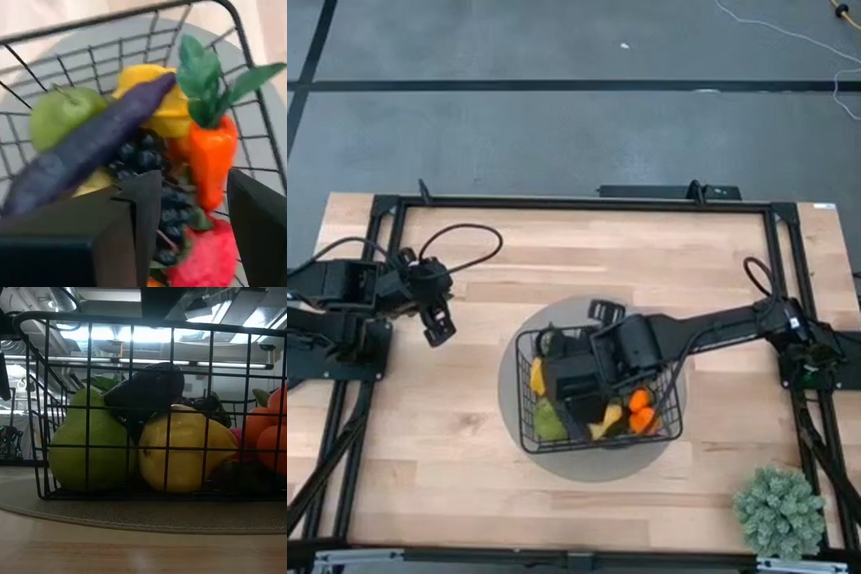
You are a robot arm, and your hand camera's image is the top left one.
1. Figure out the length of the purple eggplant located at [83, 151]. Report lengths in m. Round it.
0.16
2. Grasp planning: width of the purple eggplant located at [83, 151] in m? Round it.
0.04
3. Depth to the purple eggplant located at [83, 151], please. Report lengths in m. Round it.
0.19
